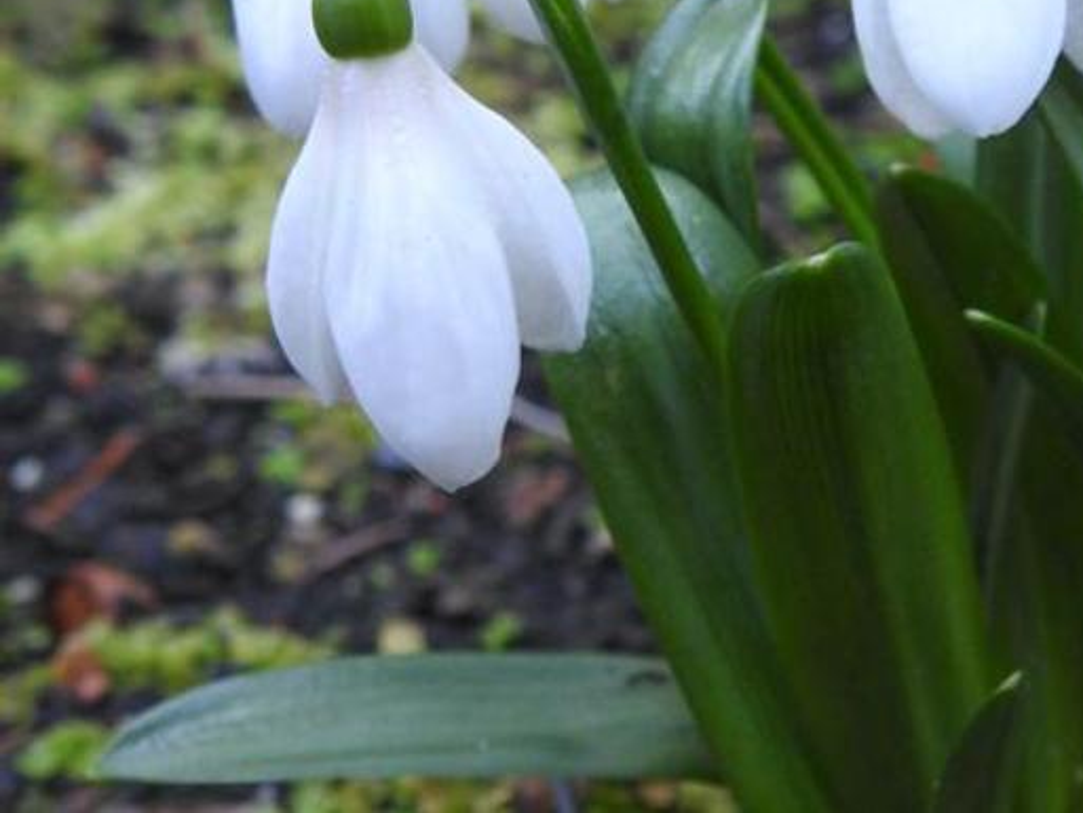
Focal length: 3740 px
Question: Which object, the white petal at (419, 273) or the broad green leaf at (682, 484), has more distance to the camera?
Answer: The broad green leaf.

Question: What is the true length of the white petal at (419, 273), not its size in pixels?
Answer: It's about 24 mm long.

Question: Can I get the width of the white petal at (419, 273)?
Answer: Around 10 mm, I'd say.

